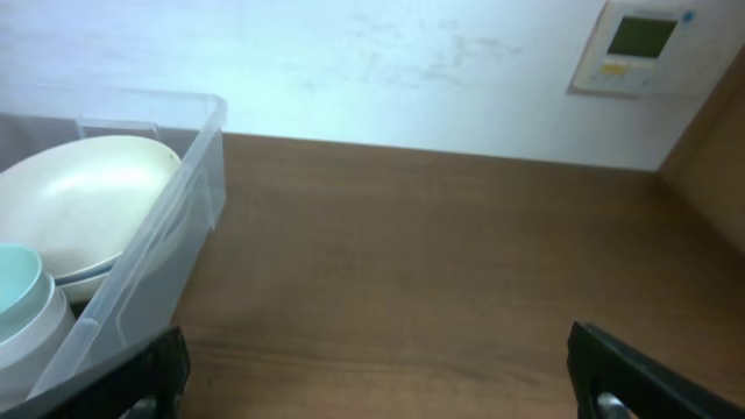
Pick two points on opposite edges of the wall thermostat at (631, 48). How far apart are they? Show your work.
Physical size ≈ 14.2 cm
Edges: (588, 44), (683, 53)
Size in pixels = √((683 - 588)² + (53 - 44)²) = 95 px
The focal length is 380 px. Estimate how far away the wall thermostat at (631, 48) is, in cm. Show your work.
Depth = focal length × physical size / size in pixels = 380 × 14.2 / 95 = 56.8 cm
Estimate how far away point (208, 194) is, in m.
0.441
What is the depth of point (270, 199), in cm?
52.2
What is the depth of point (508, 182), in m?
0.616
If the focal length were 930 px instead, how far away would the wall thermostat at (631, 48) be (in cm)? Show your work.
Depth = focal length × physical size / size in pixels = 930 × 14.2 / 95 = 139.0 cm
